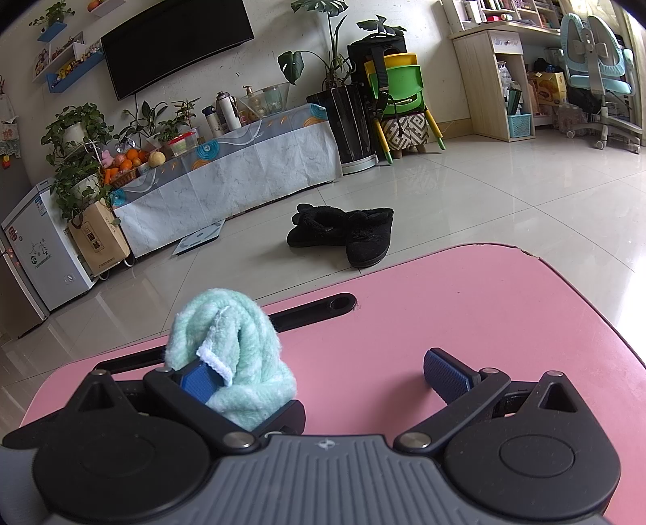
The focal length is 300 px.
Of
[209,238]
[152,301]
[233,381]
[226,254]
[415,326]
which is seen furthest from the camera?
[209,238]

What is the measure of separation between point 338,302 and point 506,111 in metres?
1.80

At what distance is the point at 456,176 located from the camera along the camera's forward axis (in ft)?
3.65

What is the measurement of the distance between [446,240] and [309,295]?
0.61 m

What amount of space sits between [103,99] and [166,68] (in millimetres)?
484

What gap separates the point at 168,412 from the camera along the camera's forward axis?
0.228 feet

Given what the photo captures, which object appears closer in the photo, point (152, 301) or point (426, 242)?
point (426, 242)

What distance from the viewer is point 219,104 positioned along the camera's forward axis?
1354 millimetres

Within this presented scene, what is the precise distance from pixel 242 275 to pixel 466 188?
2.771 feet

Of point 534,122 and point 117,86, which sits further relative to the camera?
point 534,122

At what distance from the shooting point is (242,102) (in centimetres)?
138.3

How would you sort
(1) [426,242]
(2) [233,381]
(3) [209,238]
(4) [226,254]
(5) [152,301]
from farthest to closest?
(3) [209,238] > (4) [226,254] > (5) [152,301] > (1) [426,242] > (2) [233,381]

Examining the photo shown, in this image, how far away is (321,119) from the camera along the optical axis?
130.2cm

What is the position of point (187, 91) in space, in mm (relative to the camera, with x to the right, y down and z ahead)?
(-801, -1096, 1361)

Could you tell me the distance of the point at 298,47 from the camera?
1.33m

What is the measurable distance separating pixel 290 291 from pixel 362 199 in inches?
22.71

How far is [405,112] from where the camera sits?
1.36 m

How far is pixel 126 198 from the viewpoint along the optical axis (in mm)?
1309

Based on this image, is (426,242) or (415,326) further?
(426,242)

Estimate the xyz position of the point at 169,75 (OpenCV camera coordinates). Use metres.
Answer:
(-0.919, -1.205, 1.290)

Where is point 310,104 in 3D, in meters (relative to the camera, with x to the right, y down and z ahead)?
(-0.073, -0.836, 1.258)

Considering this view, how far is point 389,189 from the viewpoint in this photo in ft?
3.83

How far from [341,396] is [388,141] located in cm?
157.6
